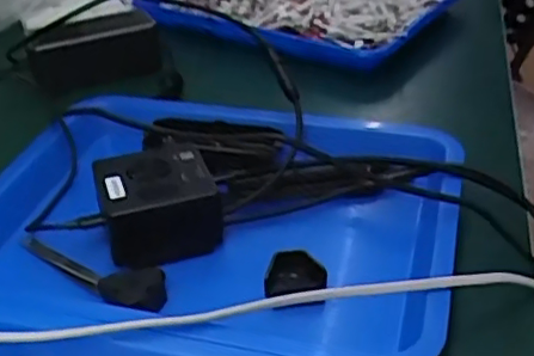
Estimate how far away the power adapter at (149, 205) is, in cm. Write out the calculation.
Edge pixels: (104, 218), (220, 191)
True size ~ 8.2 cm
Apparent size = sqrt((220 - 104)**2 + (218 - 191)**2) = 119 px
Focal length ~ 700 px
Distance = focal length * true size / apparent size = 700 * 8.2 / 119 = 48.2 cm
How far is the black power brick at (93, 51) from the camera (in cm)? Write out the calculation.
Edge pixels: (28, 64), (159, 37)
True size ~ 12.6 cm
Apparent size = sqrt((159 - 28)**2 + (64 - 37)**2) = 134 px
Distance = focal length * true size / apparent size = 700 * 12.6 / 134 = 65.8 cm
